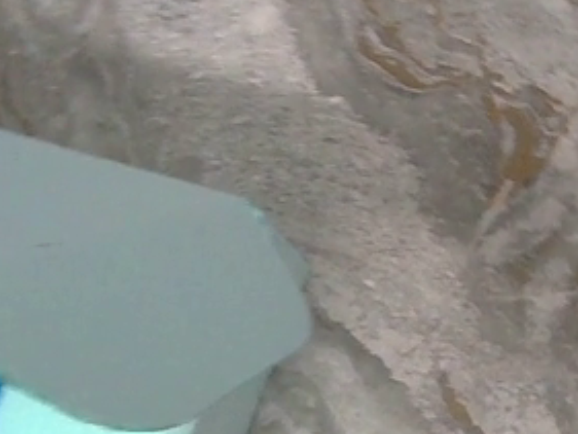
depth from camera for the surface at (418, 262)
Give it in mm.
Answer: 220 millimetres or so.
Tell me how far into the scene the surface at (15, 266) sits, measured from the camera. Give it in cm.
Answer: I'd estimate 13.0 centimetres.
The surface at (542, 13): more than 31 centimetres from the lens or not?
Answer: no
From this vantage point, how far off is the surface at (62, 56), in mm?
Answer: It's roughly 284 millimetres from the lens.
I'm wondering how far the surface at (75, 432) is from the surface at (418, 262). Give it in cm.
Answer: Roughly 10.8 centimetres.
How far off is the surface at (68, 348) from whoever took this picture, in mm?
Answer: Its depth is about 121 millimetres.
